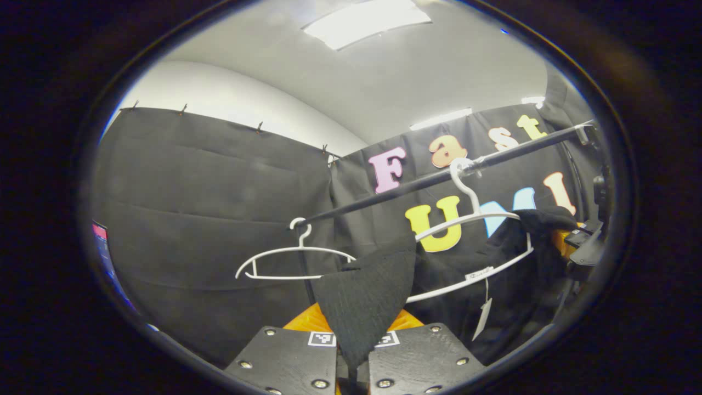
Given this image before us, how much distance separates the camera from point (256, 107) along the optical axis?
1.38 m

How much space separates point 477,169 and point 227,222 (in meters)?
0.98

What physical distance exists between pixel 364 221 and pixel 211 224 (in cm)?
94.5

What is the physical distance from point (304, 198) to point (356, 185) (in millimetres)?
411

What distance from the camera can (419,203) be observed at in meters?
1.00

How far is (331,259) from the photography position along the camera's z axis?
1.11 meters

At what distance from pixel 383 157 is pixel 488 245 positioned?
1.14 m

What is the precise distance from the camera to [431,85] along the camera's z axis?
67.14 inches

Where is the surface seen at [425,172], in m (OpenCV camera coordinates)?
(0.493, -0.211, 1.045)

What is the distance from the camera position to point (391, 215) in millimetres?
1090

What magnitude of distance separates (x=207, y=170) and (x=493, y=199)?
1563mm

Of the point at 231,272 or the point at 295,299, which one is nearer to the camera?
the point at 231,272

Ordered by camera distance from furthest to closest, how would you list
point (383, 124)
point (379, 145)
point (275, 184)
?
point (383, 124)
point (379, 145)
point (275, 184)

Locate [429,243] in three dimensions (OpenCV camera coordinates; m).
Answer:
(0.433, 0.261, 0.860)

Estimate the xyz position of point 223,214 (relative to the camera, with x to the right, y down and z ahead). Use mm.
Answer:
(-643, 78, 720)

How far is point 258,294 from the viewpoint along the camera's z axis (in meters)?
0.68

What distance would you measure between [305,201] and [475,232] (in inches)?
42.16

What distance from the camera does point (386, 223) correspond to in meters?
1.09

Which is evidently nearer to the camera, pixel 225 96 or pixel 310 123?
pixel 225 96

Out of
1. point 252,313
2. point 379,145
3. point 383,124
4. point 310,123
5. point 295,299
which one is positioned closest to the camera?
point 252,313

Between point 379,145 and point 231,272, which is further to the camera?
point 379,145

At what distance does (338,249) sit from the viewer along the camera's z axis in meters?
1.17

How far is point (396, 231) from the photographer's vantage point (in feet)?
3.40
